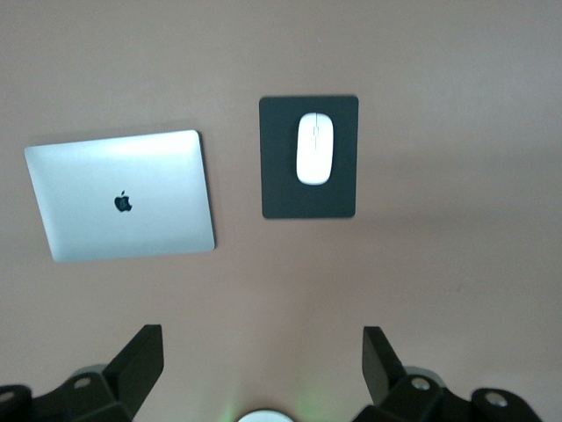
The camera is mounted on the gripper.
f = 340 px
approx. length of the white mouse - 0.116 m
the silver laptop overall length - 0.307 m
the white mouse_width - 0.057 m
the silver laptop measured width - 0.213 m
